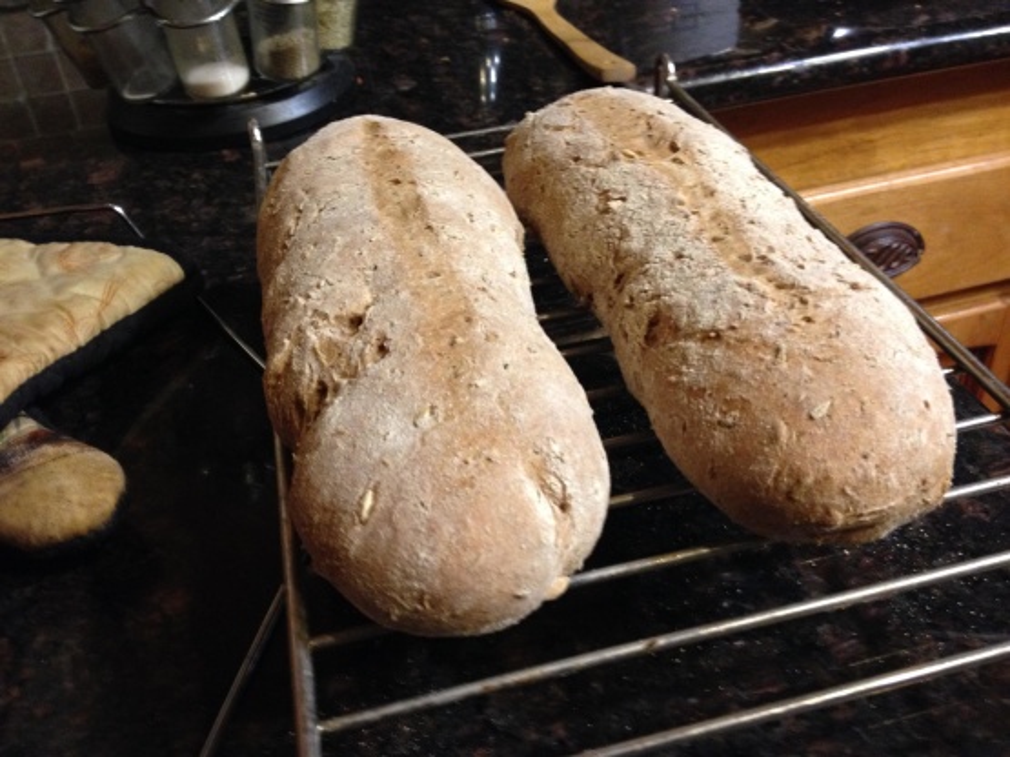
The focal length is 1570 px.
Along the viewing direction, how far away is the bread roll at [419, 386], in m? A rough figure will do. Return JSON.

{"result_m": 0.64}

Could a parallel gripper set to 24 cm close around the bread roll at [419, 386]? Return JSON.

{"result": true}

